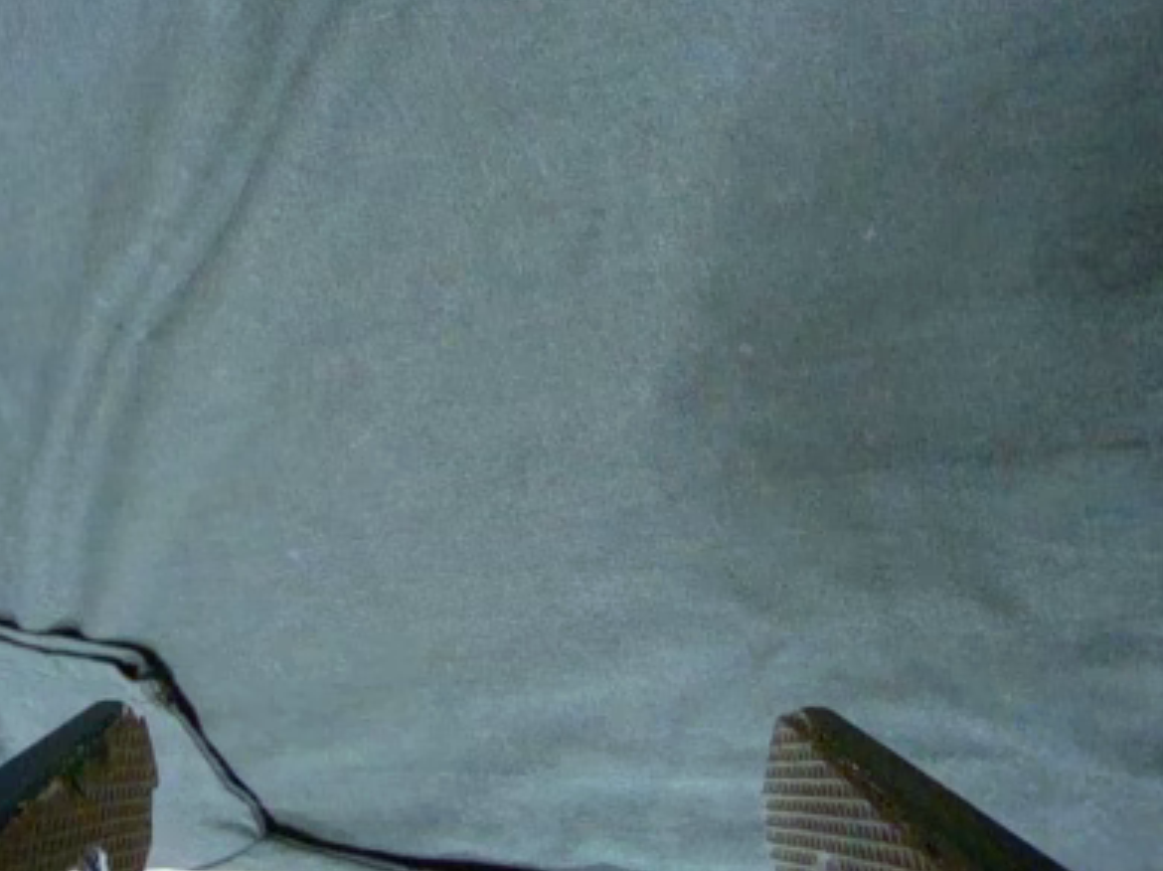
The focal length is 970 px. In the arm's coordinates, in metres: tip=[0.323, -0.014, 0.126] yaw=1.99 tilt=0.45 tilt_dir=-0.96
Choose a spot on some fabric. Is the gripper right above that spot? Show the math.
Fabric: pixel (594, 314)
Where the gripper would land: (736, 283)
Gap right in the picture ≈ -0.031 m
Gap up in the picture ≈ -0.013 m
Picture right, in the arm's axes = (cos(yaw), sin(yaw)) = (cos(1.99), sin(1.99)) = (-0.407, 0.913)
Picture up, in the arm's axes = (-sin(yaw), cos(yaw)) = (-0.913, -0.407)
Move = gap right × picture right + gap up × picture up = -0.031 × (-0.407, 0.913) + (-0.013) × (-0.913, -0.407) = (0.024, -0.023) m
Target = tip + move = (0.323, -0.014) + (0.024, -0.023) = (0.347, -0.037) m
Length of the move = √(0.024² + (-0.023)²) = 0.033 m
Lined up (within 0.02 m)? 0.033 ≥ 0.02, so no
